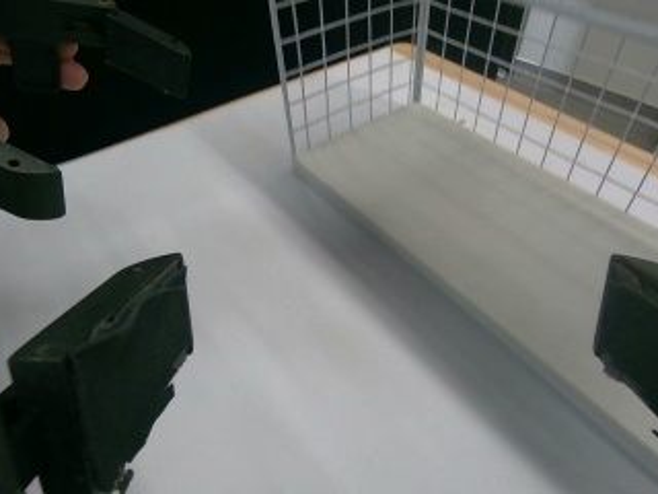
farther object (the spot at [44, 451] | the spot at [587, 245])	The spot at [587, 245]
camera depth of the spot at [436, 274]	299 mm
how much farther the spot at [237, 186] is than the spot at [128, 346]	333 mm
measured distance the spot at [436, 274] to the spot at [44, 451]	262 mm
the spot at [617, 283] depth from viewpoint	80 mm
viewer distance to the spot at [105, 365]	65 mm
